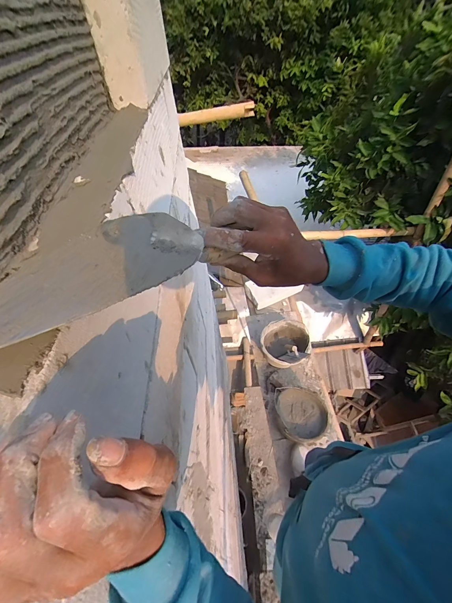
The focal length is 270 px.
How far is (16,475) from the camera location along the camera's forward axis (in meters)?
0.117

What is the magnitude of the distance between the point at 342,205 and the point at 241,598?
9.197 ft

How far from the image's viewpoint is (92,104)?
0.474 metres

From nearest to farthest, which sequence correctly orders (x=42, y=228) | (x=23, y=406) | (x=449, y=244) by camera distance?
(x=23, y=406)
(x=42, y=228)
(x=449, y=244)

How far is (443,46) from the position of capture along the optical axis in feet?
5.637

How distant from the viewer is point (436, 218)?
2110mm

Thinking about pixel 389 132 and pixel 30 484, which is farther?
pixel 389 132

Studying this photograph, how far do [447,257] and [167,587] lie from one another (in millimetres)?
441

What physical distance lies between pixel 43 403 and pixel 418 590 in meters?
0.249

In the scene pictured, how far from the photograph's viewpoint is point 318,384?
4.810 feet

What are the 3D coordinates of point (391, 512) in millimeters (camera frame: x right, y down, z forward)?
(127, 162, 209)

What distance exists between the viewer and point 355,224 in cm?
243.5

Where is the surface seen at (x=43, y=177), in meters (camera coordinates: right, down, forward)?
(-0.215, -0.146, 0.322)

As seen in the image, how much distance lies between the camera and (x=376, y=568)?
0.596 ft

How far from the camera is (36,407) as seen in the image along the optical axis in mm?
174

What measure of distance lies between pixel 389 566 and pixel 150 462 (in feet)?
0.560

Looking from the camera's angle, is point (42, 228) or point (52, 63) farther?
point (52, 63)

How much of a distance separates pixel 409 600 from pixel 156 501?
0.503 ft

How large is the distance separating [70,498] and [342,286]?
328 millimetres

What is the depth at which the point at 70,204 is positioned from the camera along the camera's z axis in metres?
0.327

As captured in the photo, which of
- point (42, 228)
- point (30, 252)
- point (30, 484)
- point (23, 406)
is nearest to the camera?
point (30, 484)

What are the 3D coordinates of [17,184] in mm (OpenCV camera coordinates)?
(-211, -119, 277)

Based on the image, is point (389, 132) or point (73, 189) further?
point (389, 132)
